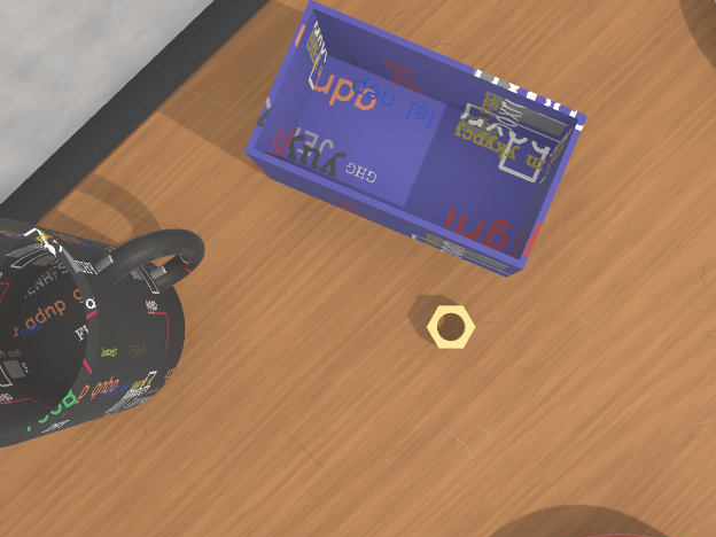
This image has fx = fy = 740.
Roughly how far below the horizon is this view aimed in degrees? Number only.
84
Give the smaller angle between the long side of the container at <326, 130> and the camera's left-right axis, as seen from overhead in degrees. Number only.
23
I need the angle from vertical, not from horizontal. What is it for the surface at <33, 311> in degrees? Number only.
90
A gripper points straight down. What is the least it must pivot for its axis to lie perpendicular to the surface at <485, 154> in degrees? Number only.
0
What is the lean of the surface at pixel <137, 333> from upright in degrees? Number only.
0
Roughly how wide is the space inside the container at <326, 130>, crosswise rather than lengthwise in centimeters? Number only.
6.1
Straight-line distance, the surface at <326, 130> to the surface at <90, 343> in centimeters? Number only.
15.1
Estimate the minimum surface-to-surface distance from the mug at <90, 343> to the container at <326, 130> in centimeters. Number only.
3.8
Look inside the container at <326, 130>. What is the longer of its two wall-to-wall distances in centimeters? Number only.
11.4
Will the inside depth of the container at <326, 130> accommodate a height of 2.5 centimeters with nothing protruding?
Yes
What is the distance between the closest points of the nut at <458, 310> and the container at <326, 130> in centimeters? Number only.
2.0
